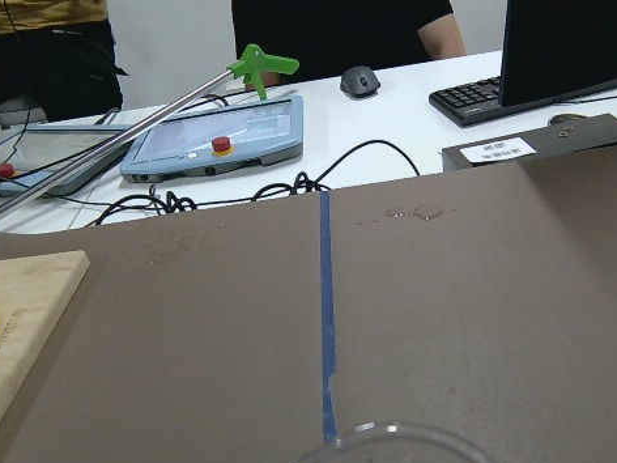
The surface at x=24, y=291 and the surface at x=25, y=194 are 430 mm apart.
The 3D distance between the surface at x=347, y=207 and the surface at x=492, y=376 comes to 261 mm.
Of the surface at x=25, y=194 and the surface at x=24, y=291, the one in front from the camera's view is the surface at x=24, y=291.
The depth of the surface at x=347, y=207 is 608 mm.
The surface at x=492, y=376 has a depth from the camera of 392 mm.
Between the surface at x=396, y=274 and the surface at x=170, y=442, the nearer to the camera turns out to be the surface at x=170, y=442.
